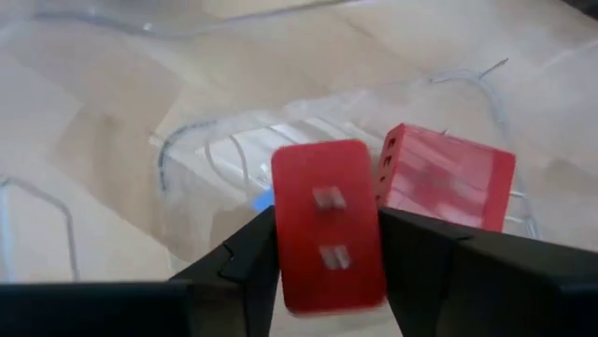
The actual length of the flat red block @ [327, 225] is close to 1.8 inches.
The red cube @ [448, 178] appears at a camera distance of 5.2 inches.
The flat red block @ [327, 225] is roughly 1.1 inches across.
